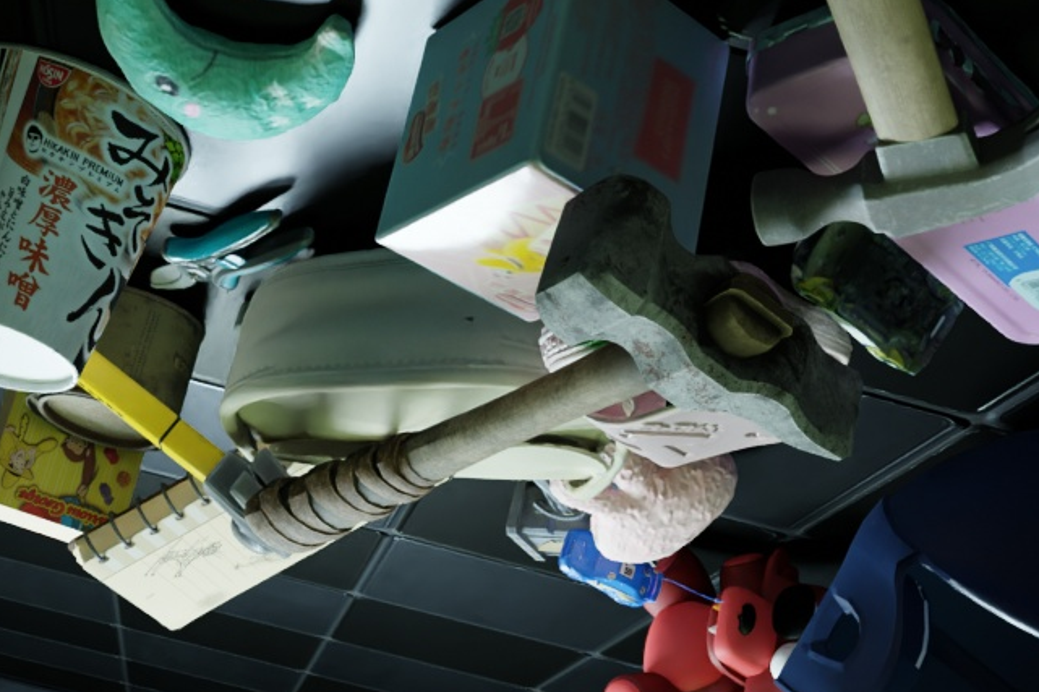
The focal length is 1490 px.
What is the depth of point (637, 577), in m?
0.947
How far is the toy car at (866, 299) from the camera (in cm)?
63.7
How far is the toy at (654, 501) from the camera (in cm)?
90.6
